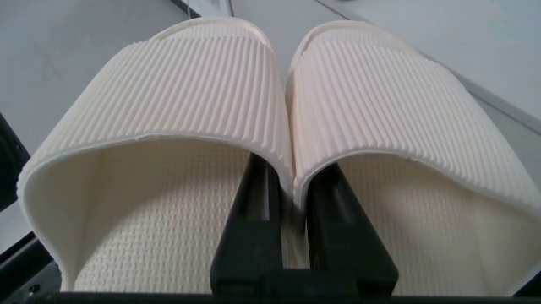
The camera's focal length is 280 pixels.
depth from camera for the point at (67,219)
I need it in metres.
The camera is 0.119 m from the point at (67,219).
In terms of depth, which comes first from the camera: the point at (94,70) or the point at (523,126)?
Looks like the point at (523,126).
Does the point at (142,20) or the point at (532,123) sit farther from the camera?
Farther: the point at (142,20)
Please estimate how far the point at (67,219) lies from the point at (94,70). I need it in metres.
Around 1.545 m, point to point.
